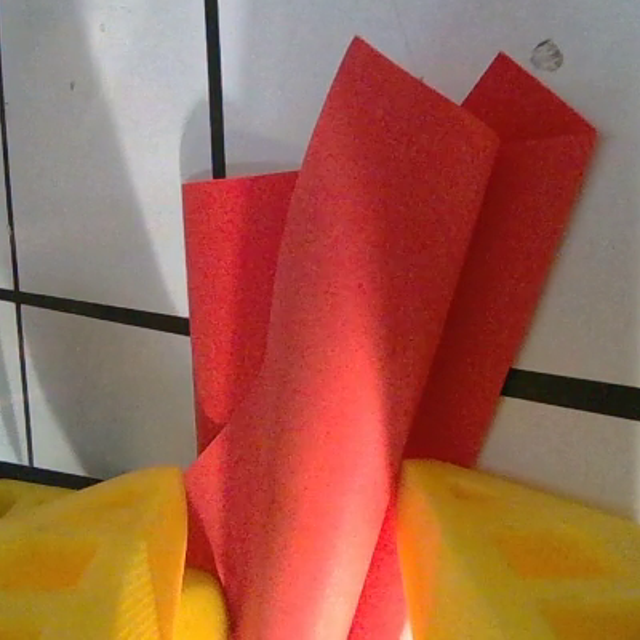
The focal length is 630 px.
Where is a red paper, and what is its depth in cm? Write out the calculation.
Location: (292, 488)
Edges: (270, 329), (425, 379)
Span in pixels = √((425 - 270)² + (379 - 329)²) = 163 px
Actual span ≈ 2.3 cm
Distance from the camera = focal length × actual span / span in pixels = 630 × 2.3 / 163 = 8.9 cm
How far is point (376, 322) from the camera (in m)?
0.080
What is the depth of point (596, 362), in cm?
7.6
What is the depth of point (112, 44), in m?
0.143
